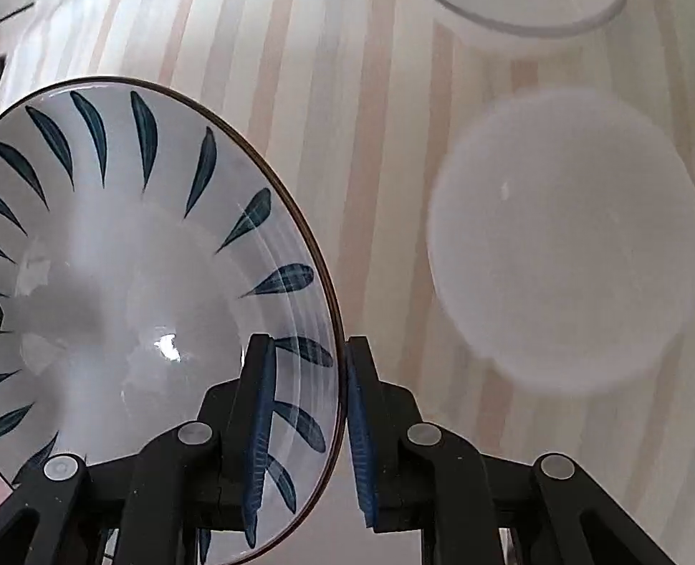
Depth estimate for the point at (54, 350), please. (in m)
0.163 meters
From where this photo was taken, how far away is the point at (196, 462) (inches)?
2.8 inches
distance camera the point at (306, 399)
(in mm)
132 millimeters
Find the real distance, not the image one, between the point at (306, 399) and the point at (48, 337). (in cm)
12.3 centimeters
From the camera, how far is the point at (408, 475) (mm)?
75 millimeters
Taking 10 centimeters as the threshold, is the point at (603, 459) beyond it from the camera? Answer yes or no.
Yes
